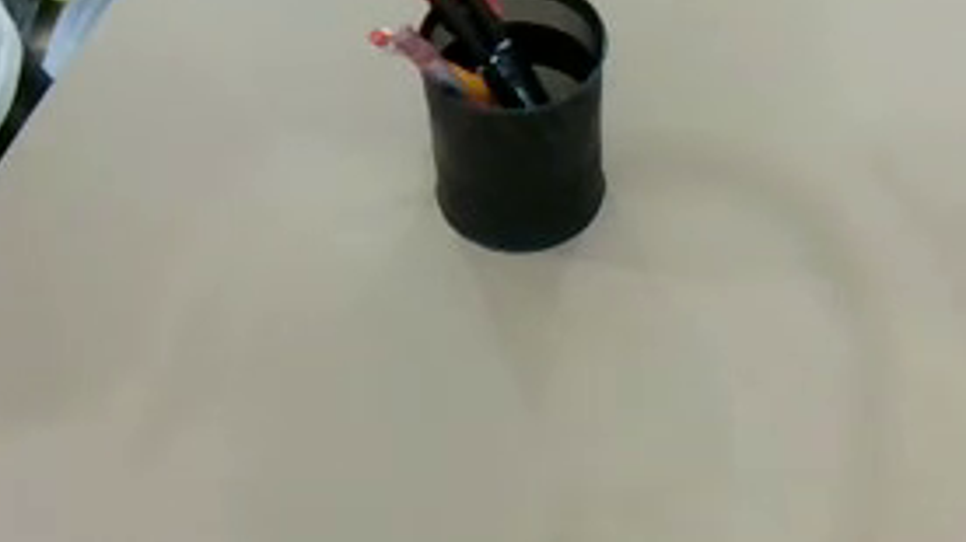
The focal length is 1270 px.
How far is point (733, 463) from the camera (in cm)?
52.6
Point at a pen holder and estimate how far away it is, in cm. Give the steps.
Pixel: (519, 169)
Opposite edges: (428, 113), (600, 113)
Apparent span = 600 - 428 = 172 px
True span ~ 7.4 cm
Distance = focal length * true span / apparent span = 1270 * 7.4 / 172 = 54.6 cm
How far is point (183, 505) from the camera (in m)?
0.559
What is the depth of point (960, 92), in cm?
59.9
